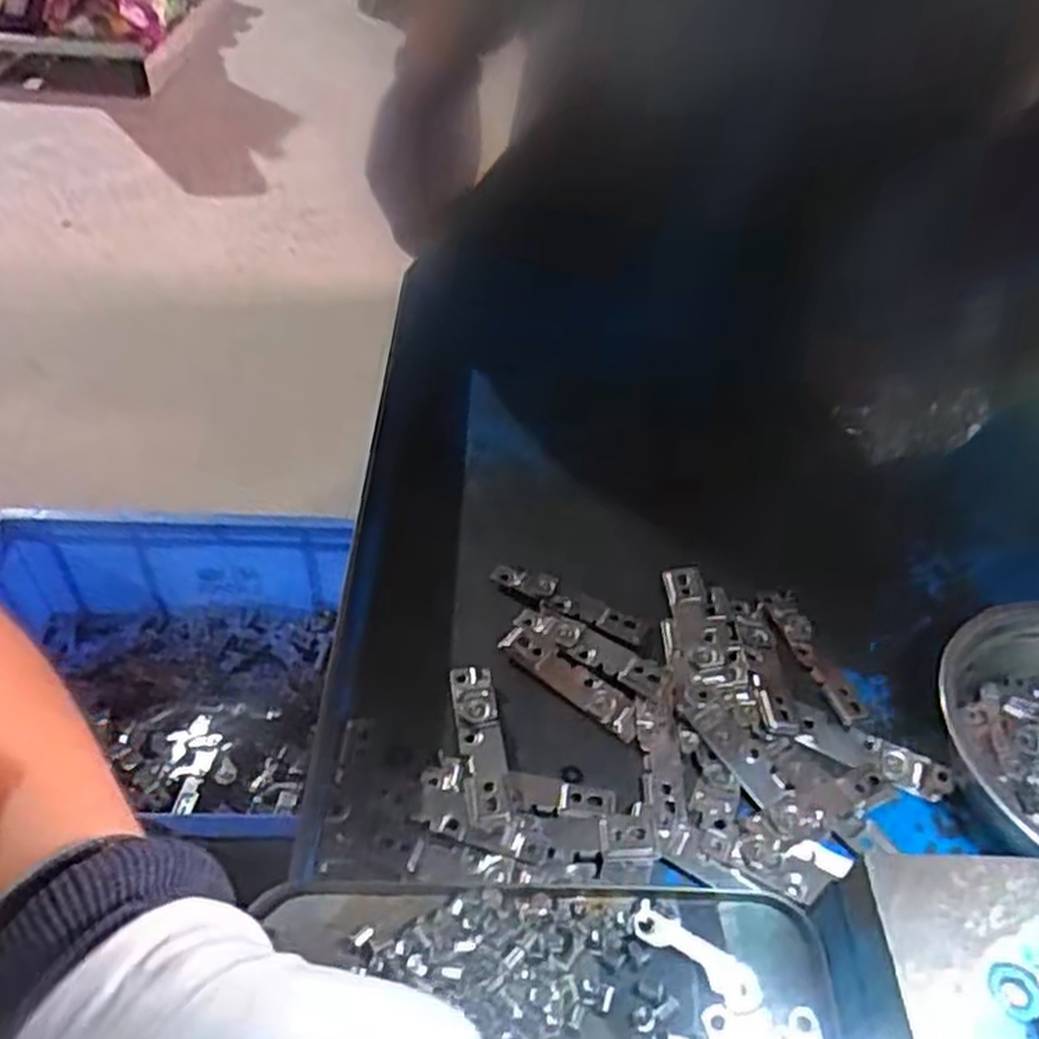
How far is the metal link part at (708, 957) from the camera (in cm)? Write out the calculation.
Opposite edges: (639, 909), (761, 1006)
Actual size ≈ 5.3 cm
Size in pixels = √((761 − 639)² + (1006 − 909)²) = 156 px
Focal length ≈ 850 px
Depth = focal length × actual size ÷ size in pixels = 850 × 5.3 ÷ 156 = 28.9 cm
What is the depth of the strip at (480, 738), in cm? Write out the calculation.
Opposite edges: (469, 667), (492, 829)
Actual size ≈ 7.7 cm
Size in pixels = √((492 − 469)² + (829 − 667)²) = 164 px
Depth = focal length × actual size ÷ size in pixels = 850 × 7.7 ÷ 164 = 39.9 cm
